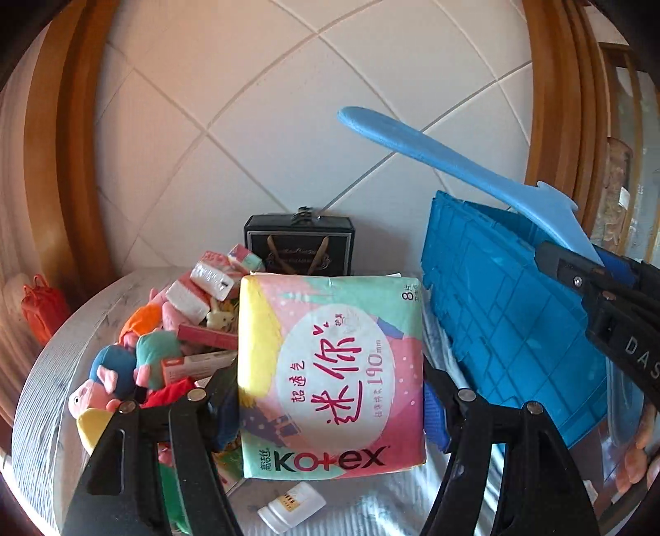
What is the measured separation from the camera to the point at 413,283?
102mm

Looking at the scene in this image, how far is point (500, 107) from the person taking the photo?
50.7cm

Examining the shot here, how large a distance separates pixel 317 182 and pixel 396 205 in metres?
0.240

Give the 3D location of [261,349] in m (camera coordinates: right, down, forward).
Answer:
(-0.025, 0.027, 0.090)

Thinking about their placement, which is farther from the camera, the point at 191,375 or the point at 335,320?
the point at 191,375

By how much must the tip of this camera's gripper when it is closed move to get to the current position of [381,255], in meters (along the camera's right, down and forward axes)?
(0.165, -0.105, 0.658)

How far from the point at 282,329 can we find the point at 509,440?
0.096 meters

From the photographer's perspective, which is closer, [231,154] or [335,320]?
[335,320]

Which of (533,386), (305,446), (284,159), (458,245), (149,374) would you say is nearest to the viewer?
(305,446)

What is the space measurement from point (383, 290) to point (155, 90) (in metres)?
0.755

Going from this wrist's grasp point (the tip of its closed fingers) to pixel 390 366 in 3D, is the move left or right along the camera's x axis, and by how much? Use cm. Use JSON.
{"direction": "right", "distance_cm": 2.4}

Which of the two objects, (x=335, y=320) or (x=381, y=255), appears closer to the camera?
(x=335, y=320)

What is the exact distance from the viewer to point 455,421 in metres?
0.068

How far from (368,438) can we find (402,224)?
72.7cm

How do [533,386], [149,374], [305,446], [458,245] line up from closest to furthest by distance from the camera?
[305,446] < [533,386] < [149,374] < [458,245]

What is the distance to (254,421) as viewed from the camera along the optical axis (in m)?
0.083

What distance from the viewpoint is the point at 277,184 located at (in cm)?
65.6

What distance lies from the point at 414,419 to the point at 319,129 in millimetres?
667

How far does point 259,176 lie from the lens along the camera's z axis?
0.639 metres

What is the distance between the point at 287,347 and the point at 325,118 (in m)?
0.645

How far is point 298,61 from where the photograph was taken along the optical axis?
477mm

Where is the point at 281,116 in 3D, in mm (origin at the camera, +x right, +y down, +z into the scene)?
(-123, -416, 559)

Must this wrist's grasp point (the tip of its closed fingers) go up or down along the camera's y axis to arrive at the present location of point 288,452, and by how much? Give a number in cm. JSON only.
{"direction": "down", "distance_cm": 3.2}

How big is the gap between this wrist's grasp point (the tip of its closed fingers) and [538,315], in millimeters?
251

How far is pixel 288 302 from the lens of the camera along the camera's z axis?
0.096m

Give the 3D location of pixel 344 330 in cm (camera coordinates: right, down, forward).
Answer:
(0.6, 2.0, 9.5)

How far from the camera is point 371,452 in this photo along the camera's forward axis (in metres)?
0.081
